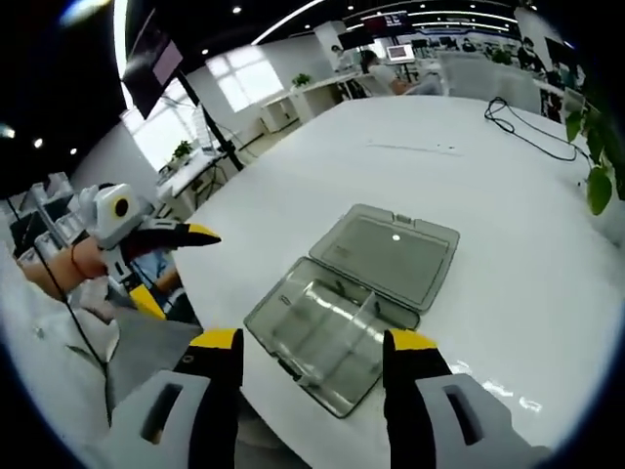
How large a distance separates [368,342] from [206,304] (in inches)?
11.55

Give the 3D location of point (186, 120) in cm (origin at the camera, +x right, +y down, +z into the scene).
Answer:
(-286.7, -267.3, 344.7)

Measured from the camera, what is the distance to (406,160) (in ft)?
1.29

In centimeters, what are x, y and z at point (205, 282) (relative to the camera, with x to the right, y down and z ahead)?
(-22.3, 9.1, 38.1)

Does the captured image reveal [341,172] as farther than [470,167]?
Yes

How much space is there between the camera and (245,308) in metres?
0.30

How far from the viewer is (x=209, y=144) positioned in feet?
2.45

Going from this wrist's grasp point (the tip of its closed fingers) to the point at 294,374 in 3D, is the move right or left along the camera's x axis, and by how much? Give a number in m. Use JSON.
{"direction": "left", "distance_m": 0.021}

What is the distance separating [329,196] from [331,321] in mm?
254

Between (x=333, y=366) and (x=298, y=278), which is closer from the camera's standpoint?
(x=333, y=366)

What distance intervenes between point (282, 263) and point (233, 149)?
0.81 metres

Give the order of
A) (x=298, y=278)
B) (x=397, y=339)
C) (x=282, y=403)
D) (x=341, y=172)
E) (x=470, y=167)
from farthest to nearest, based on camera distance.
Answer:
(x=341, y=172), (x=470, y=167), (x=298, y=278), (x=282, y=403), (x=397, y=339)

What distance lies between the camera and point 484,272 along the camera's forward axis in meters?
0.19

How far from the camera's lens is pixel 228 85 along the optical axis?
3.65 metres

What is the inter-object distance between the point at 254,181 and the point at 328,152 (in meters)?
0.25

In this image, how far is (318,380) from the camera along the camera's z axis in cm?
17.9

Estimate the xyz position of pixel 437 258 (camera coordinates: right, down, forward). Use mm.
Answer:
(143, 22, 205)

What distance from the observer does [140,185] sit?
3.21m

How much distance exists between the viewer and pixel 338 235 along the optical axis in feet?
0.94

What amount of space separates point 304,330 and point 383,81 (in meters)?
2.13

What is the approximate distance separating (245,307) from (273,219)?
20.0 cm

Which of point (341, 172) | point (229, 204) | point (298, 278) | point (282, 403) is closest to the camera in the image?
point (282, 403)

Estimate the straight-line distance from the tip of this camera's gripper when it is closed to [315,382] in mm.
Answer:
98

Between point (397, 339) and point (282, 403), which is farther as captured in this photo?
point (282, 403)

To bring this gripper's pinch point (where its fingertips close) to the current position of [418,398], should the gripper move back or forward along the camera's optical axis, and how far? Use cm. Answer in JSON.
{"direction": "back", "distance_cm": 7.9}

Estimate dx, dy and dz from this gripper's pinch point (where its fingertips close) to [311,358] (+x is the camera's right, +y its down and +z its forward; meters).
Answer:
(-0.006, 0.074, 0.084)

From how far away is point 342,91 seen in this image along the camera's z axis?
3.42m
